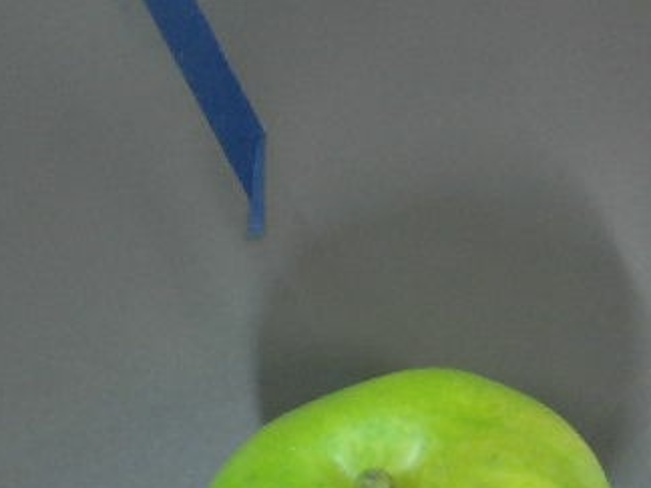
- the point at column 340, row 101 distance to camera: 0.19 m
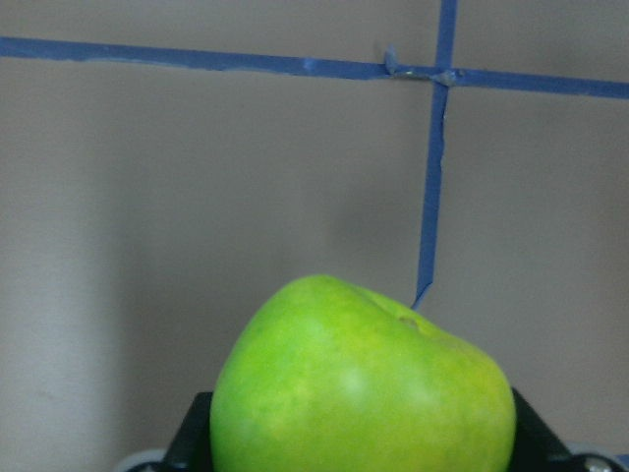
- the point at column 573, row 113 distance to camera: 0.28 m
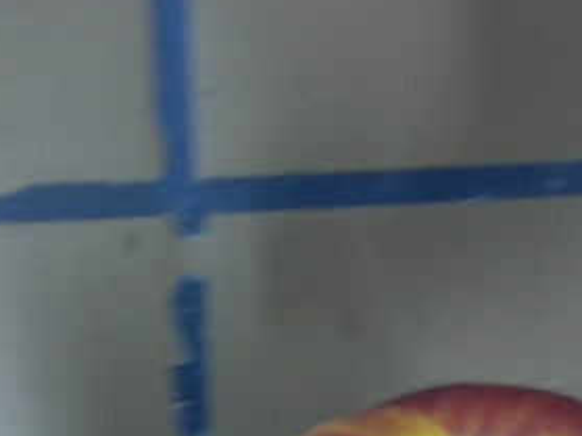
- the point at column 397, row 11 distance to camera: 0.26 m
